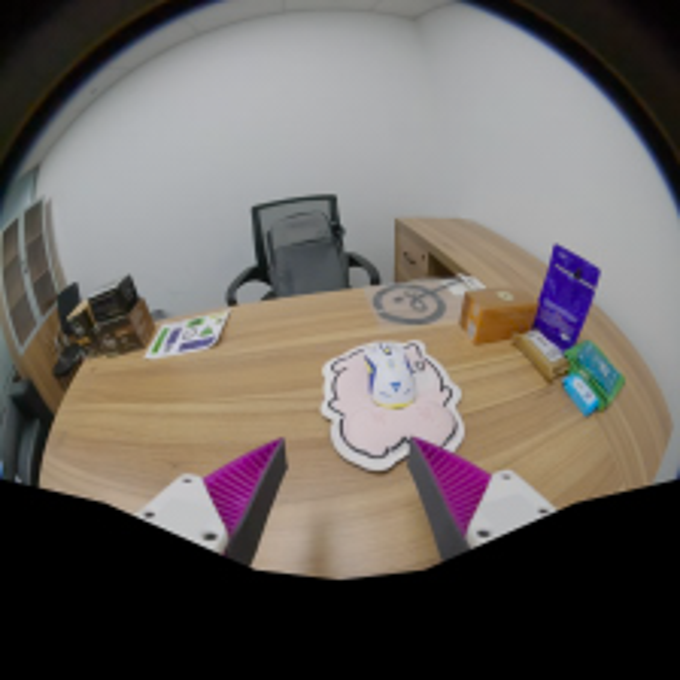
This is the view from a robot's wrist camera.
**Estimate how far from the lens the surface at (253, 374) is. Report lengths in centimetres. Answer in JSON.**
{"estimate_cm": 42.2}

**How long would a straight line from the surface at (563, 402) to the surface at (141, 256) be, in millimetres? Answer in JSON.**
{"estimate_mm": 2232}

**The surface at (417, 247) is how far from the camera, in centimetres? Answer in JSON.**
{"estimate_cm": 105.5}

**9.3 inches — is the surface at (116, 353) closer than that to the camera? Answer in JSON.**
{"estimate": false}

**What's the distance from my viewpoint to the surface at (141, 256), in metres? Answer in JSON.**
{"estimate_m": 1.430}

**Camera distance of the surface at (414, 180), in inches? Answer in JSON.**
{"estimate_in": 55.3}

